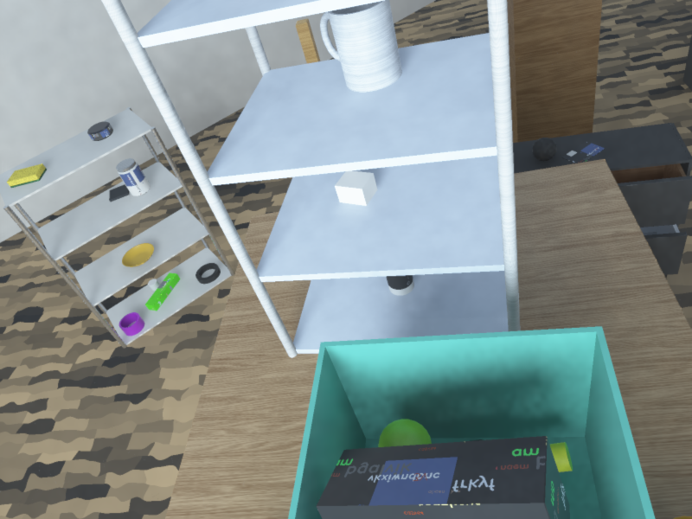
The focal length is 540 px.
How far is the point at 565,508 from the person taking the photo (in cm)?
45.3

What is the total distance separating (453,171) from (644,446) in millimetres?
458

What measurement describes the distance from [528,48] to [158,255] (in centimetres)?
163.8

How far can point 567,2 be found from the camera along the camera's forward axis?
181.4 centimetres

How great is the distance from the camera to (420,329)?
2.838ft

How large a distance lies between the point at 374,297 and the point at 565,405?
15.00 inches

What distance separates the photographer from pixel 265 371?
895mm

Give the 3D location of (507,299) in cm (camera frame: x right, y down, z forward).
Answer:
(21.6, 5.4, 72.1)

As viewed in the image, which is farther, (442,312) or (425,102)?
(442,312)

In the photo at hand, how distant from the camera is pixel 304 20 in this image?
2.664 metres

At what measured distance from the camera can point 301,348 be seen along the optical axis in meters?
0.898

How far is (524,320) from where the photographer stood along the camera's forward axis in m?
0.843

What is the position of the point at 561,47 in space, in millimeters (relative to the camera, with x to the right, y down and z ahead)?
(767, -755, 1918)

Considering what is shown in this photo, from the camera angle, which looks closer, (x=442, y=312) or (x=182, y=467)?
(x=182, y=467)

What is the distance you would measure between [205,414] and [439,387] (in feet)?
1.346

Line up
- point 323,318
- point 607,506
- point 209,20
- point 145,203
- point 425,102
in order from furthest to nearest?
point 145,203 → point 323,318 → point 425,102 → point 607,506 → point 209,20

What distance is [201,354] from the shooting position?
213.6 cm
